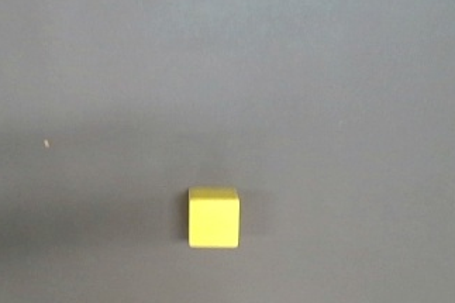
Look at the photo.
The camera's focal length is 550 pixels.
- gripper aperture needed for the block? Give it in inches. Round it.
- 2 in
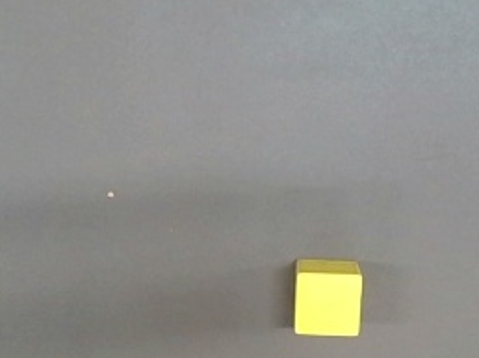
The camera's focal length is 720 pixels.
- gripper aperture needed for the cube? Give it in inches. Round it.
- 2 in
